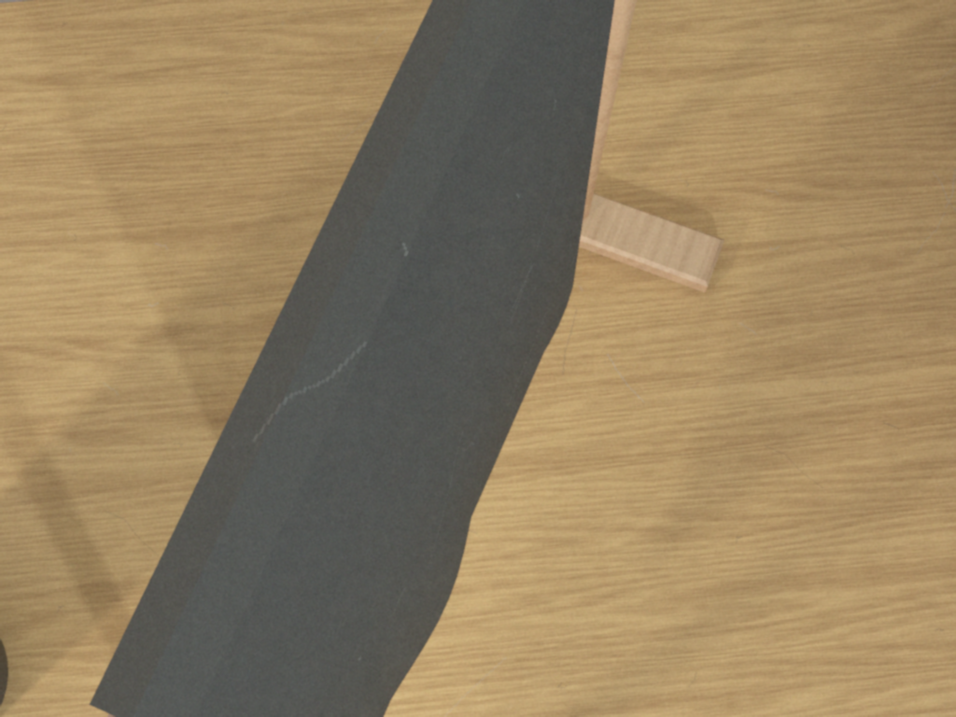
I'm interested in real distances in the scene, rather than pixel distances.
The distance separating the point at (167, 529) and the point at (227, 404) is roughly 7 centimetres.
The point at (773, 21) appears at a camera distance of 74 centimetres.
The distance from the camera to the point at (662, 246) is 67 centimetres.
